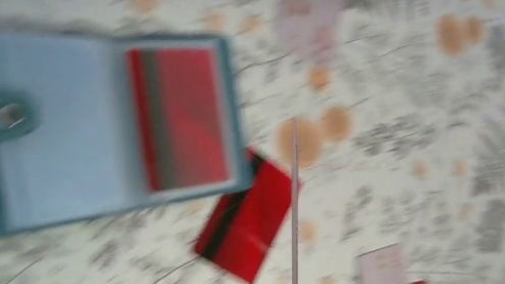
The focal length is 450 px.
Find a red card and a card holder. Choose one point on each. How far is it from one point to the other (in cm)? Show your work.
Red card: pixel (239, 233), depth ≈ 30.8 cm
Card holder: pixel (91, 121), depth ≈ 24.0 cm
Difference in the image plane ≈ 9.9 cm
Depth difference = 30.8 − 24.0 = 6.8 cm
Total distance = √(difference in the image plane² + depth difference²) = √(9.9² + 6.8²) = 12.0 cm
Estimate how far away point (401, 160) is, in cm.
39.7
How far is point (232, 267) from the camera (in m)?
0.305
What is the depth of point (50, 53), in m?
0.226
